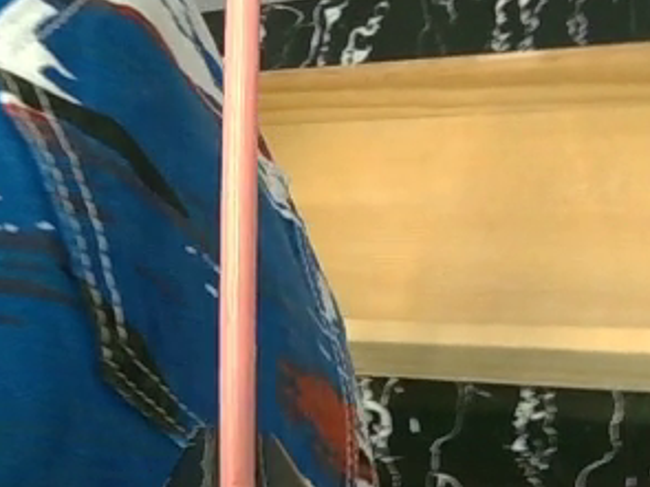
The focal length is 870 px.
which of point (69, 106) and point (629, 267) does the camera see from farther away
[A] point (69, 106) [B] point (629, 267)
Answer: B
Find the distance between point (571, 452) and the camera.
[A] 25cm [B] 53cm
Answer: B
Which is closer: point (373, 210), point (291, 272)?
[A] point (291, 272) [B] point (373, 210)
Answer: A
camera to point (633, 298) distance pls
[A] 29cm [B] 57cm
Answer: B
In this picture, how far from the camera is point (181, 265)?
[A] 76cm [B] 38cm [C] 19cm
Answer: C
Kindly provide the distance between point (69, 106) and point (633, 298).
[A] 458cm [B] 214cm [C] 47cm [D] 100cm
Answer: C
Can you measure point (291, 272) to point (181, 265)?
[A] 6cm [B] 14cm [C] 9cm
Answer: A
